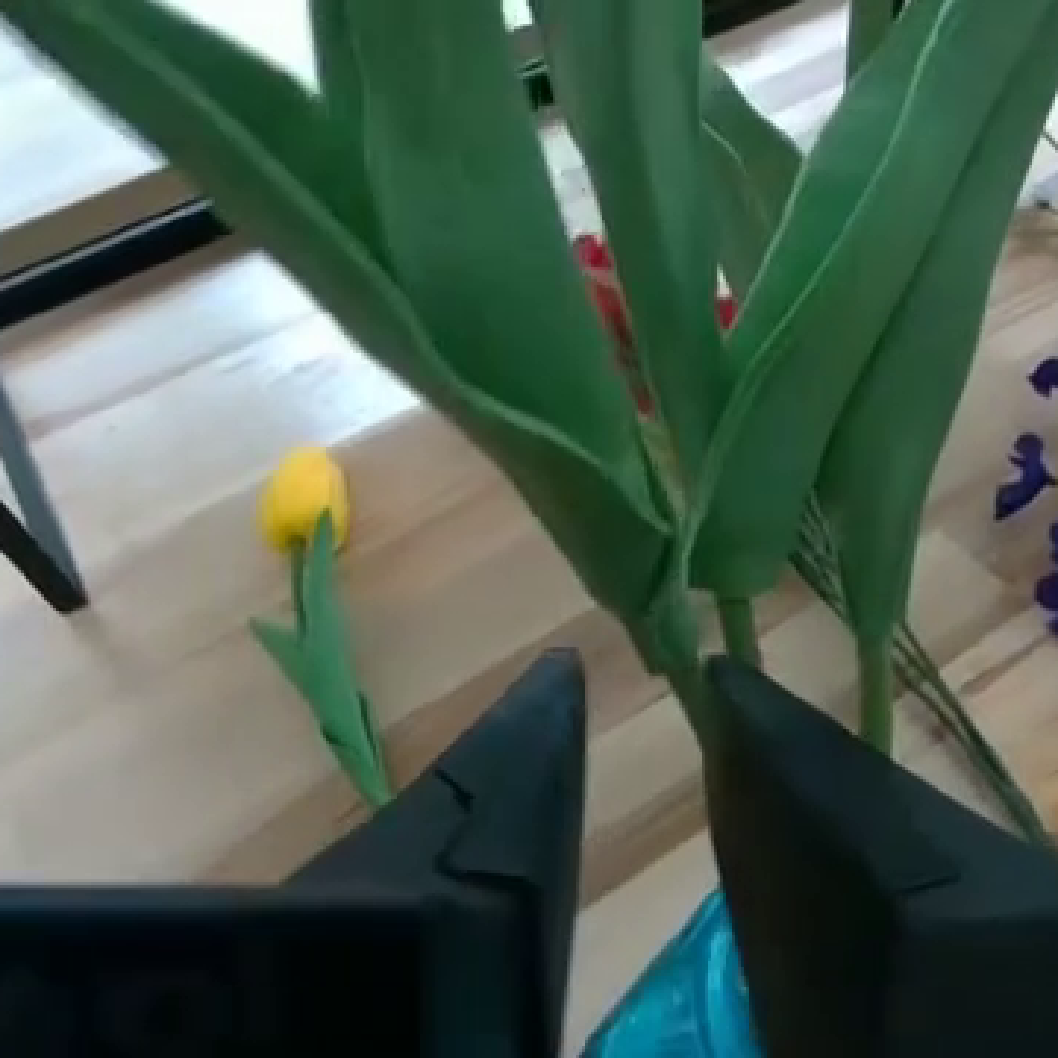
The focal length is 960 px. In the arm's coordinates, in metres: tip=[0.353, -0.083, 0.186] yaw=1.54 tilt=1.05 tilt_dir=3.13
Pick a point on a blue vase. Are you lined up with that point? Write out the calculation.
Blue vase: at (674, 988)
Spot straight below the gripper: (655, 702)
Offset right in the picture ≈ 0.005 m
Offset up in the picture ≈ -0.008 m
Picture right, in the arm's axes = (cos(yaw), sin(yaw)) = (cos(1.54), sin(1.54)) = (0.031, 1.000)
Picture up, in the arm's axes = (-sin(yaw), cos(yaw)) = (-1.000, 0.031)
Move = offset right · picture right + offset up · picture up = 0.005 · (0.031, 1.000) + (-0.008) · (-1.000, 0.031) = (0.008, 0.005) m
Target = tip + move = (0.353, -0.083) + (0.008, 0.005) = (0.361, -0.078) m
Length of the move = √(0.008² + 0.005²) = 0.009 m
Lined up (within 0.02 m)? 0.009 < 0.02, so yes
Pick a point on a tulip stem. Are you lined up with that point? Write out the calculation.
Tulip stem: at (733, 606)
Spot straight below the gripper: (655, 702)
Offset right in the picture ≈ 0.011 m
Offset up in the picture ≈ 0.012 m
Picture right, in the arm's axes = (cos(yaw), sin(yaw)) = (cos(1.54), sin(1.54)) = (0.031, 1.000)
Picture up, in the arm's axes = (-sin(yaw), cos(yaw)) = (-1.000, 0.031)
Move = offset right · picture right + offset up · picture up = 0.011 · (0.031, 1.000) + 0.012 · (-1.000, 0.031) = (-0.012, 0.011) m
Target = tip + move = (0.353, -0.083) + (-0.012, 0.011) = (0.341, -0.072) m
Length of the move = √((-0.012)² + 0.011²) = 0.016 m
Lined up (within 0.02 m)? 0.016 < 0.02, so yes
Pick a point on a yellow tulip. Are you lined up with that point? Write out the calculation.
Yellow tulip: at (304, 495)
Spot straight below the gripper: (655, 702)
Offset right in the picture ≈ -0.115 m
Offset up in the picture ≈ 0.184 m
Picture right, in the arm's axes = (cos(yaw), sin(yaw)) = (cos(1.54), sin(1.54)) = (0.031, 1.000)
Picture up, in the arm's axes = (-sin(yaw), cos(yaw)) = (-1.000, 0.031)
Move = offset right · picture right + offset up · picture up = -0.115 · (0.031, 1.000) + 0.184 · (-1.000, 0.031) = (-0.188, -0.109) m
Target = tip + move = (0.353, -0.083) + (-0.188, -0.109) = (0.165, -0.192) m
Length of the move = √((-0.188)² + (-0.109)²) = 0.217 m
Lined up (within 0.02 m)? 0.217 ≥ 0.02, so no
